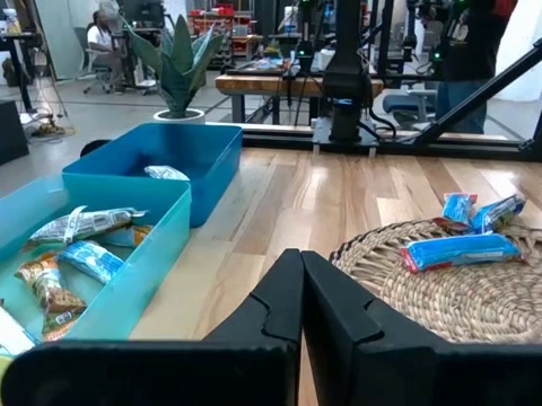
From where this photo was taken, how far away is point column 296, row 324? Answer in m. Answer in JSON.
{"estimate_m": 0.064}
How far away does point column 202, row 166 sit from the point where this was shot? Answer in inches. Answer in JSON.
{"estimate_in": 26.5}
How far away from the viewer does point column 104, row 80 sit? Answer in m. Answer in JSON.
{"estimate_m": 5.424}
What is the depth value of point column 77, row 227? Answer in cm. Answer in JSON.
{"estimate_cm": 38.8}
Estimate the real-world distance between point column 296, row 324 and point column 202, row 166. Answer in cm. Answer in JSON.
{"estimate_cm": 63.0}
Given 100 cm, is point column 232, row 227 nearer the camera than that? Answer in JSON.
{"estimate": true}
